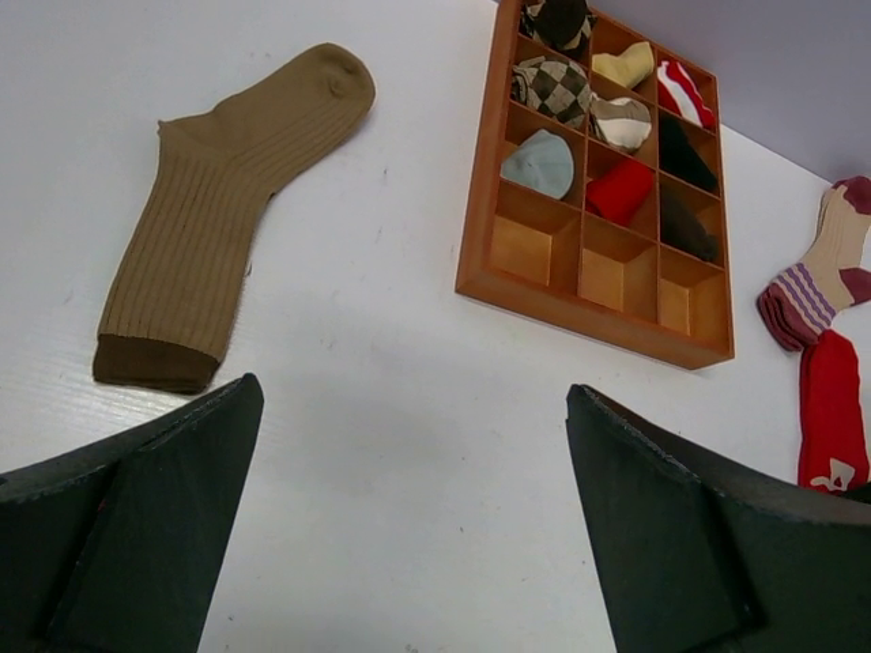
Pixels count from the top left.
If an object at the centre and the red fabric at (618, 193) were listed from right to left, would the red fabric at (618, 193) be listed after or before the centre object?
Answer: before
Is the gripper's right side, from the camera's view, the side facing the brown sock at (227, 157)?
Answer: no
Which direction, right or left, do you sweep the brown sock at (227, 157) to get it closer to the gripper, as the camera sees it?
Answer: right
